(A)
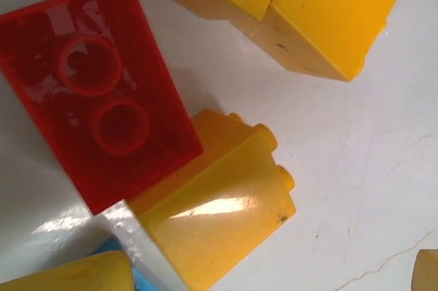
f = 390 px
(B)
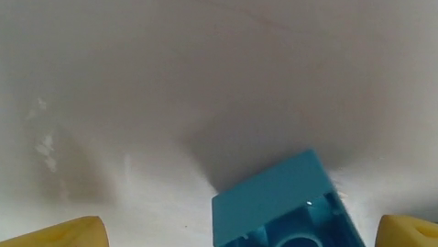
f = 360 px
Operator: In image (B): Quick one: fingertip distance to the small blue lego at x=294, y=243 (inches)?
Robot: 0.5 inches
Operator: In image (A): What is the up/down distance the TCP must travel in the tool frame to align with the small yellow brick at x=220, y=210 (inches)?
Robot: 0.3 inches up
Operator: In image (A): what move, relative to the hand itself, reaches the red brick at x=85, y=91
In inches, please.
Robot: 1.6 inches to the left, 1.6 inches up, 0.4 inches forward
